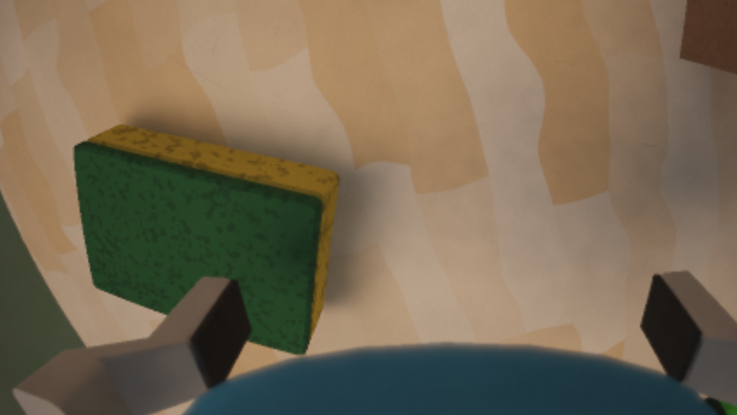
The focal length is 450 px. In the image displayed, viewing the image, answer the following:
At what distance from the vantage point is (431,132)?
0.136 m

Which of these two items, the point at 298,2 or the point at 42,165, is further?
the point at 42,165

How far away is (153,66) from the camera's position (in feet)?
0.466

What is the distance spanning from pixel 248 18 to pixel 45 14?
99mm

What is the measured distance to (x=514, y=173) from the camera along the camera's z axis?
0.136 metres

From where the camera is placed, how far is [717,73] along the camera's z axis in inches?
4.27

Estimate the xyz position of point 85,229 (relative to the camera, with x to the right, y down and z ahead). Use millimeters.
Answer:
(-105, 8, 143)

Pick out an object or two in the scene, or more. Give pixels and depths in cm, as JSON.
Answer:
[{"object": "sponge", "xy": [208, 227], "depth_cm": 13.1}]

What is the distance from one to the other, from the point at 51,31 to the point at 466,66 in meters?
0.165

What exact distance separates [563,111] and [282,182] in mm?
87

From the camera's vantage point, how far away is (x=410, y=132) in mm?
137

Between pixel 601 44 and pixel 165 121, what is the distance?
0.149 meters

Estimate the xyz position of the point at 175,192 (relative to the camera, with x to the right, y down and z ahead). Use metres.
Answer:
(-0.059, -0.004, 0.128)

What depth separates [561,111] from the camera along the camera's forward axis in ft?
0.411

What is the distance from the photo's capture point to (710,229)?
13.1cm

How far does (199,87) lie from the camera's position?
0.143m

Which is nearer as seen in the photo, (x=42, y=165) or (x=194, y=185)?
(x=194, y=185)
